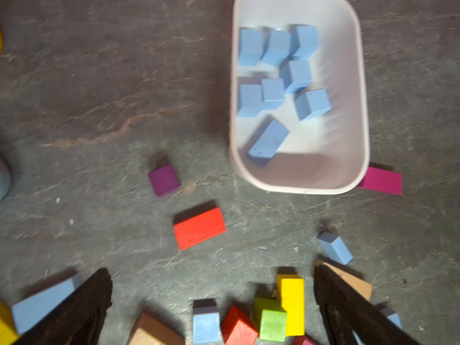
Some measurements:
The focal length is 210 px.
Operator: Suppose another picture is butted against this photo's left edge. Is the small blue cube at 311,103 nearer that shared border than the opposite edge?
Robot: No.
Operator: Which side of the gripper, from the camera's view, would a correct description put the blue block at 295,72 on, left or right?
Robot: Right.
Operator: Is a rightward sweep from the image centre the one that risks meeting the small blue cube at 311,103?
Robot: Yes.
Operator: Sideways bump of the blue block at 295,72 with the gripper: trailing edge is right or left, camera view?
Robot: Left.
